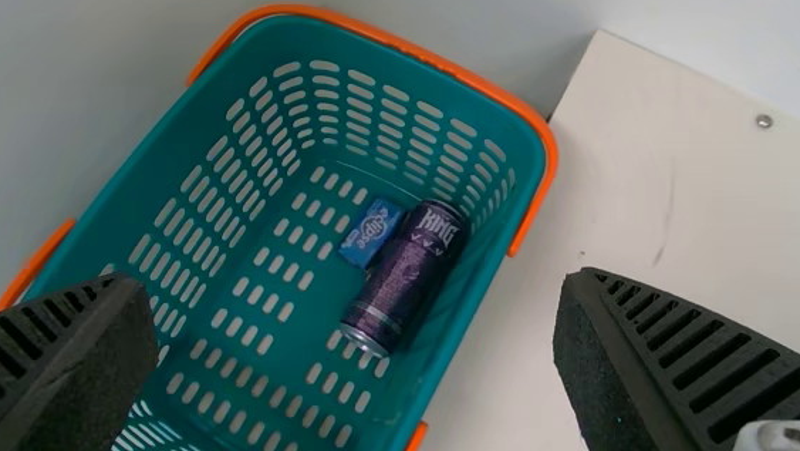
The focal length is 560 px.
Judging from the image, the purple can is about 6 inches long.
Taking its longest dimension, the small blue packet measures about 3 inches.
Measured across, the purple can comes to 2 inches.
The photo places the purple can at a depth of 21 inches.
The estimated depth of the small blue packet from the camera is 23 inches.
